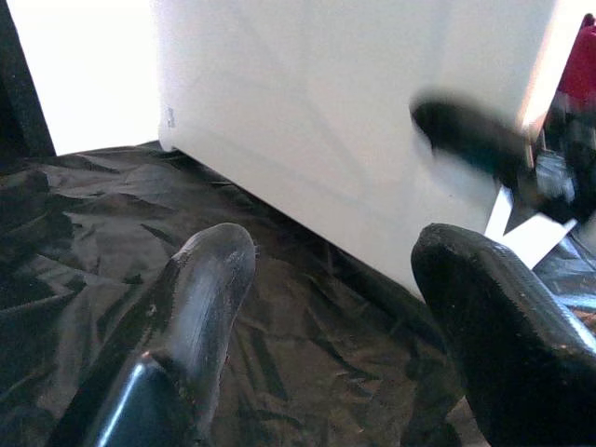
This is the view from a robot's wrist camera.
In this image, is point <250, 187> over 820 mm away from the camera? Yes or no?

no

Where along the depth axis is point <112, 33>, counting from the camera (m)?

0.510 m

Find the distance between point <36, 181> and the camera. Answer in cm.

44.8 cm

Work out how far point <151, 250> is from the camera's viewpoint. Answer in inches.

13.8 in

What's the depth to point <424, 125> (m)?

0.244 m

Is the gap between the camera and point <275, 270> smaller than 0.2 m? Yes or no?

no

